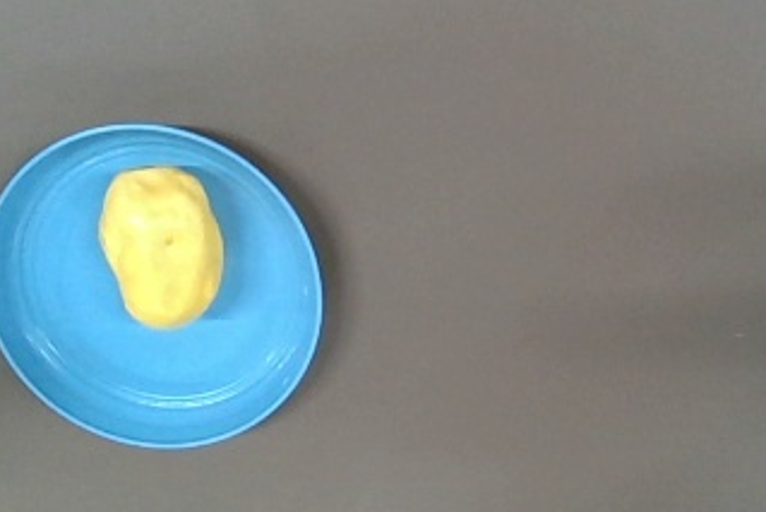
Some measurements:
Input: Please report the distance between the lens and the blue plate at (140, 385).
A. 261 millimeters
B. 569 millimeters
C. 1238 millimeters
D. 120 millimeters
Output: B
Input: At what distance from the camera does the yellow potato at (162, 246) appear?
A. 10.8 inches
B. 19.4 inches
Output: B
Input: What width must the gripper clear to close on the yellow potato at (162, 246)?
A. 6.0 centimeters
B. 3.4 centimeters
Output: A
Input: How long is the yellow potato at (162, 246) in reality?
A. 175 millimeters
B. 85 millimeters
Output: B
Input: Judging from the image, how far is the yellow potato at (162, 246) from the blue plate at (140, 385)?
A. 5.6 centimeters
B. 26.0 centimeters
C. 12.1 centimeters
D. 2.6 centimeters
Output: C
